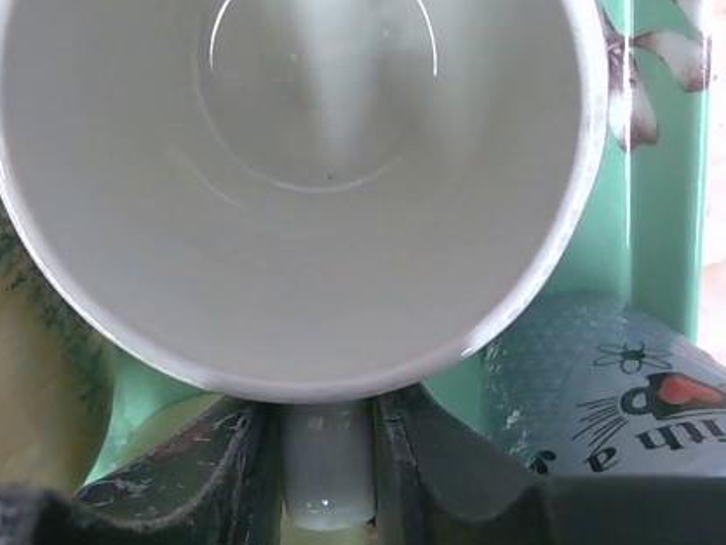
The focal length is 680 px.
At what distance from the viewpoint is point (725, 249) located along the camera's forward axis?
0.627 ft

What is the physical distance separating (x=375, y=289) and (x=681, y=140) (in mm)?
90

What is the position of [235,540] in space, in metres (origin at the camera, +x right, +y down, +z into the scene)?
(-0.014, 0.029, 0.074)

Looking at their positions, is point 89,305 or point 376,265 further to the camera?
point 376,265

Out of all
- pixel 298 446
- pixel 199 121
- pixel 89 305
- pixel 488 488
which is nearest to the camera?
pixel 488 488

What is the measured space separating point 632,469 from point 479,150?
0.063 meters

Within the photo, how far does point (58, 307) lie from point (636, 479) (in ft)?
0.406

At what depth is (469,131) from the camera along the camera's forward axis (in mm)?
135

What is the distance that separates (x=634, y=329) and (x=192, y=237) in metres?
0.100

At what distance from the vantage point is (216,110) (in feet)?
0.487

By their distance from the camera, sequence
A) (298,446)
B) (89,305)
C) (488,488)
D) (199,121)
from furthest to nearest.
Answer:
(199,121)
(298,446)
(89,305)
(488,488)

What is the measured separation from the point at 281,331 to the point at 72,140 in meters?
0.046

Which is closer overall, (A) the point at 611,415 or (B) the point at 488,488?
(B) the point at 488,488

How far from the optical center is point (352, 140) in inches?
6.19

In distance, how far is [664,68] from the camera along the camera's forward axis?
0.525 feet

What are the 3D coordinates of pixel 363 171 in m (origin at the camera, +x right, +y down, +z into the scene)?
(0.000, -0.023, 0.157)

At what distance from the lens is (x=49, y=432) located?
127 mm

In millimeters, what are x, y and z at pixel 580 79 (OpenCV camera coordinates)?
(30, -26, 93)

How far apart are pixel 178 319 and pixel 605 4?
123 millimetres

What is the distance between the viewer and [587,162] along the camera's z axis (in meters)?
0.096

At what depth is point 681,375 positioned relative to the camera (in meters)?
0.131

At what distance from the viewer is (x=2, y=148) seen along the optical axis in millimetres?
92
